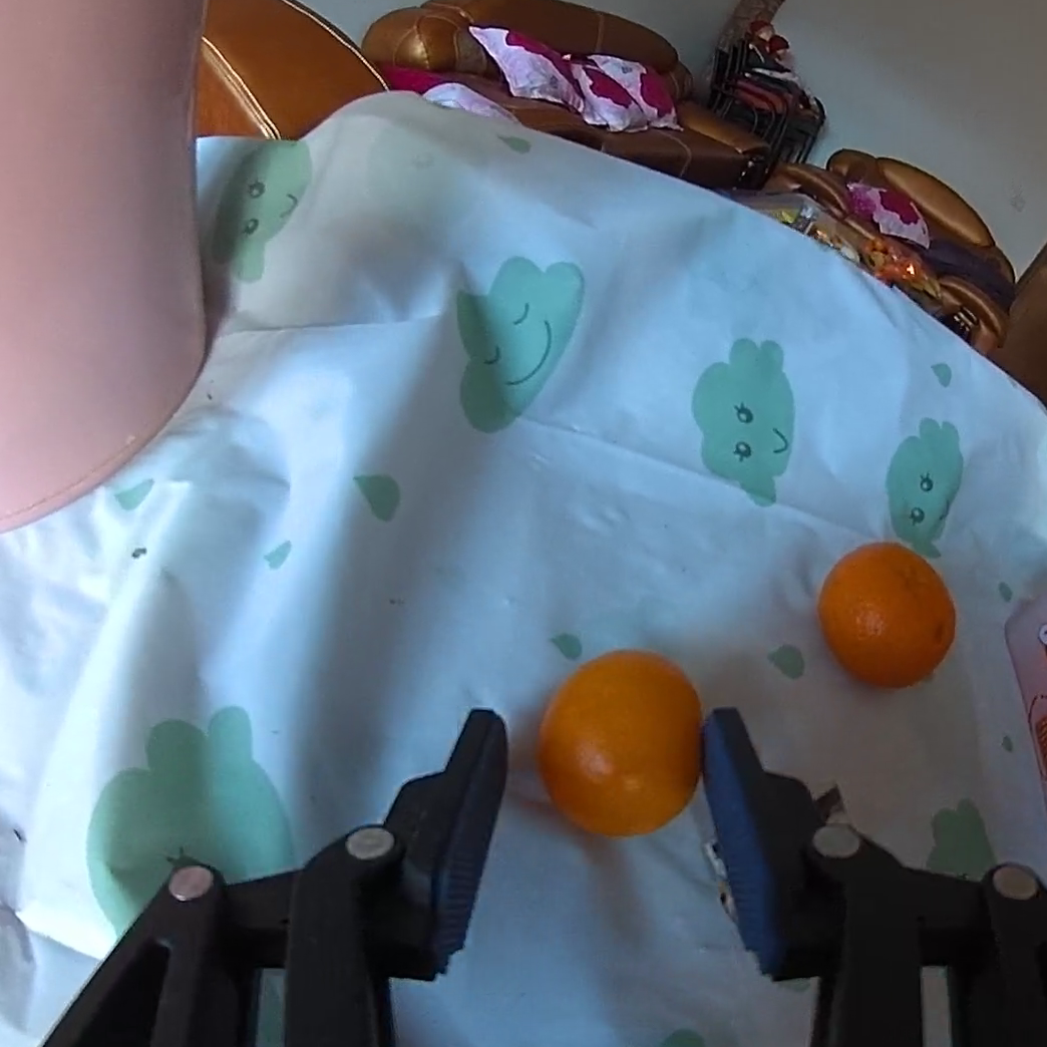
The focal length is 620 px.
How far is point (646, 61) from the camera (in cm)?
237.4
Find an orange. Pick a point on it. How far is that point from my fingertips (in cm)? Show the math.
Where the fingertips would meet: pixel (598, 732), depth ≈ 13.1 cm
Orange: pixel (620, 730), depth ≈ 11.6 cm
Forward = object depth - fingertip depth = 11.6 - 13.1 = -1.5 cm
Right of the fingertips ≈ 0.4 cm
Down from the fingertips ≈ -0.4 cm
Straight-line distance = sqrt(forward^2 + right^2 + down^2) = sqrt((-1.5)^2 + 0.4^2 + (-0.4)^2) = 1.6 cm
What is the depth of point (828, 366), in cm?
23.2
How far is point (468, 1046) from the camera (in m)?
0.091
